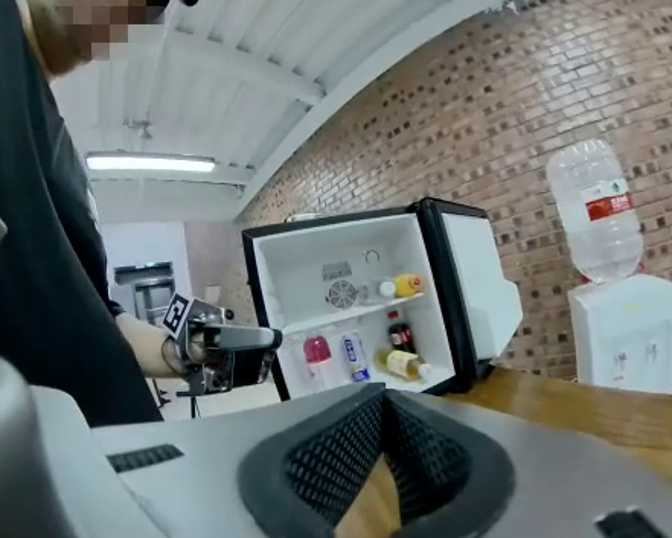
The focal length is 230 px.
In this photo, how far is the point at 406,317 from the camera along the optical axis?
686 millimetres

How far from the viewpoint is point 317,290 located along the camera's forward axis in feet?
2.32

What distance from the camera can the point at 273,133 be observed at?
8.449 feet

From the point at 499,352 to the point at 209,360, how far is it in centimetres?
60.0

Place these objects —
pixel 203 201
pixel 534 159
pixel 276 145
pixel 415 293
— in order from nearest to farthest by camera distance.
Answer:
pixel 415 293
pixel 534 159
pixel 276 145
pixel 203 201

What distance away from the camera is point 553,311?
0.78 metres

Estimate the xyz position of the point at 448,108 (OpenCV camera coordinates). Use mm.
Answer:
(618, -958, 1081)

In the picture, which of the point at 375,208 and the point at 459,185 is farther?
the point at 375,208

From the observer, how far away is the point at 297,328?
526 millimetres

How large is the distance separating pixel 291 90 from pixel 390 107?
0.99 metres

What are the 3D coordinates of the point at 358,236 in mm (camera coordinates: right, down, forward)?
(62, -89, 633)

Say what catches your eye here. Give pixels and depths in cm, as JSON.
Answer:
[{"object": "dark soda bottle", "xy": [400, 329], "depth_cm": 66.1}]

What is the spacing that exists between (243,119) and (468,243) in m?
2.69

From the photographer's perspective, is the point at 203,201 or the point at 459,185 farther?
the point at 203,201

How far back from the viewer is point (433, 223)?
20.02 inches

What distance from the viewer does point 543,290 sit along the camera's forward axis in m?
0.81

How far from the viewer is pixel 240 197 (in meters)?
3.66

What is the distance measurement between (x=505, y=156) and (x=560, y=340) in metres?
0.98
